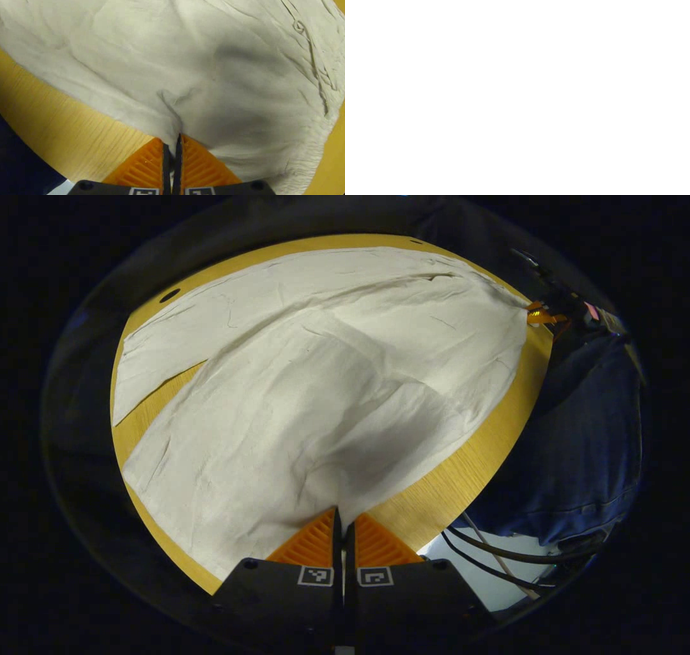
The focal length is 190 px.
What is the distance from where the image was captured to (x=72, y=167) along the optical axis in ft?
0.491

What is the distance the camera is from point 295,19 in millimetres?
174

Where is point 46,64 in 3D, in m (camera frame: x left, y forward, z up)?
(0.130, 0.155, 0.031)

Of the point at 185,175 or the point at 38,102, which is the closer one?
the point at 185,175

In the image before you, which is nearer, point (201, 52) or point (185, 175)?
point (185, 175)

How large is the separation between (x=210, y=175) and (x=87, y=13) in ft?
0.660

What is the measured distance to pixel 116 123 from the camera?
0.156 meters

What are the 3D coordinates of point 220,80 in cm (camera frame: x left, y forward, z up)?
(-4.4, 16.2, 1.6)

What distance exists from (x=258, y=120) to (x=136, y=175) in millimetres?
119

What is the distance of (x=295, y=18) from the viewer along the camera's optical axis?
0.174 metres

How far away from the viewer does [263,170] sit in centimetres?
14.8

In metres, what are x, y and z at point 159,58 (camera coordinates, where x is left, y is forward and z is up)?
(0.012, 0.161, 0.039)

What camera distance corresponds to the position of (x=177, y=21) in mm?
164

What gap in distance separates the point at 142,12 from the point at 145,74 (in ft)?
0.244

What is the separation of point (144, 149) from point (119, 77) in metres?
0.074

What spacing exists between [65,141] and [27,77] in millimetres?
88

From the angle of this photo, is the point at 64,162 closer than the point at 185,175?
No

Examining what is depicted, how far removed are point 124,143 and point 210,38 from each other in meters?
0.135

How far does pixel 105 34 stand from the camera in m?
0.161

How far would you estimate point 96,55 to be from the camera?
0.158 metres

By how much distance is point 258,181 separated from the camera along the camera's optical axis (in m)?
0.075
